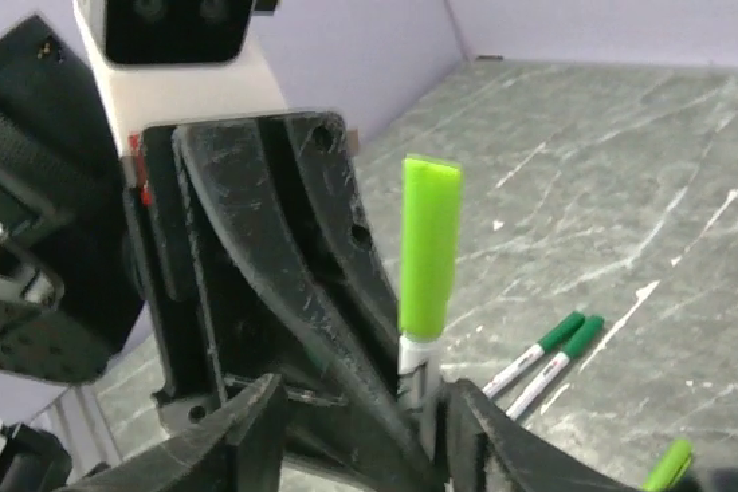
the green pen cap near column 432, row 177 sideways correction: right by 14mm
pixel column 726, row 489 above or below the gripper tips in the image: below
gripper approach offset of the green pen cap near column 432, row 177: 18mm
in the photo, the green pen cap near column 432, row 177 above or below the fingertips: above
